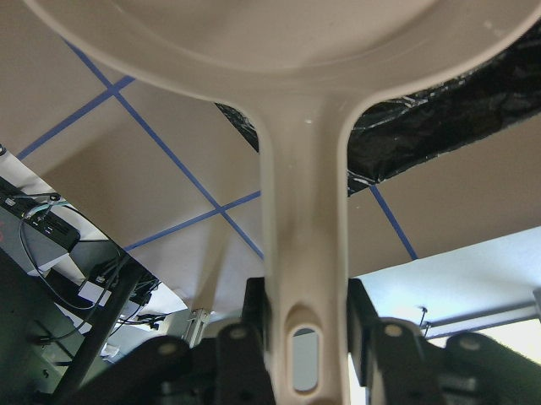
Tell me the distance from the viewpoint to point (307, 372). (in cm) 15.1
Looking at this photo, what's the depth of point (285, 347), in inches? 5.7
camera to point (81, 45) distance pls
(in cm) 14.0
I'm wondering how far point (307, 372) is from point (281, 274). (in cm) 3.9
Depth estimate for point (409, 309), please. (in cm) 182.6
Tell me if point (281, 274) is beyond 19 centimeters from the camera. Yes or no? no
